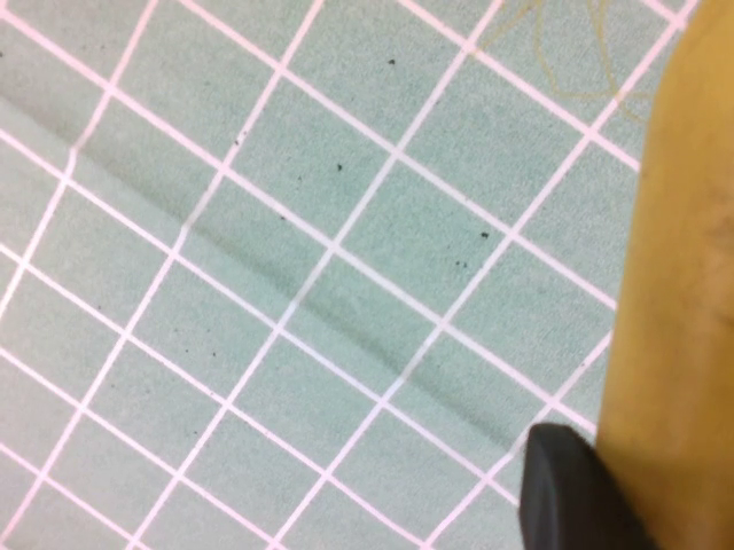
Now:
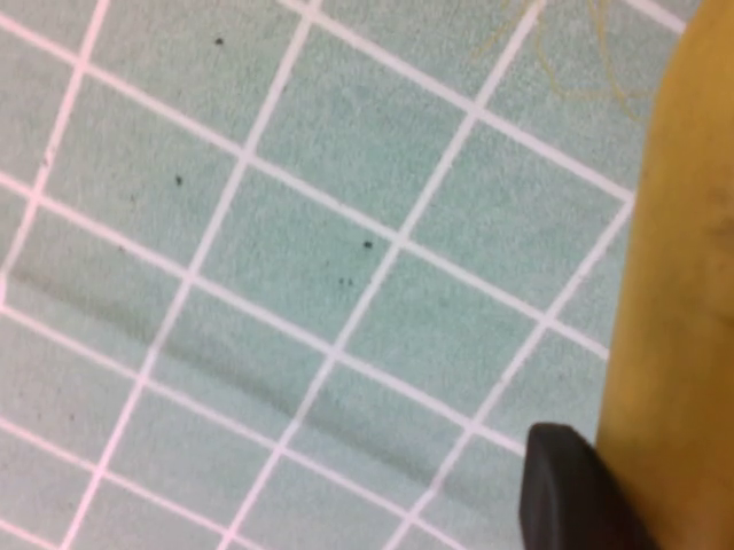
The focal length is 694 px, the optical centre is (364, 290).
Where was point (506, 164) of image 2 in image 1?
[609, 180]
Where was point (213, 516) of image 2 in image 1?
[315, 456]
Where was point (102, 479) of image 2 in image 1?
[227, 412]
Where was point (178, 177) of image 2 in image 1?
[339, 164]
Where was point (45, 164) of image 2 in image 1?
[236, 144]
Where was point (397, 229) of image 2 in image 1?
[511, 225]
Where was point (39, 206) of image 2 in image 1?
[224, 177]
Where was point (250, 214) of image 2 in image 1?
[392, 200]
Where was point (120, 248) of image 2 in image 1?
[282, 217]
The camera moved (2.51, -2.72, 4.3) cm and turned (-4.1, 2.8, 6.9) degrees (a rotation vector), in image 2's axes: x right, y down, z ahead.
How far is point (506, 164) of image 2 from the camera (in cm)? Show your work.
Same point in image 1: (609, 180)
Lens distortion: small
With the camera's turn undone = (609, 180) rotated by (4.1, -2.8, -6.9) degrees = (557, 104)
Parallax in y = 104 - 164 = -60 px
Pixels from centre = 104 - 290 = -186 px
Depth = (focal length * move down - pixels from centre * move ahead) / parallax = (694 * (-2.72) - (-186) * 4.3) / (-60) = (-1887.68 - (-799.8)) / (-60) = -1087.88 / (-60) = 18.1 cm
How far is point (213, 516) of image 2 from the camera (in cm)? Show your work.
Same point in image 1: (315, 456)
Lens distortion: small
With the camera's turn undone = (315, 456) rotated by (4.1, -2.8, -6.9) degrees = (299, 412)
Parallax in y = 412 - 516 = -104 px
Pixels from centre = 412 - 290 = 122 px
Depth = (focal length * move down - pixels from centre * move ahead) / parallax = (694 * (-2.72) - 122 * 4.3) / (-104) = (-1887.68 - 524.6) / (-104) = -2412.28 / (-104) = 23.2 cm
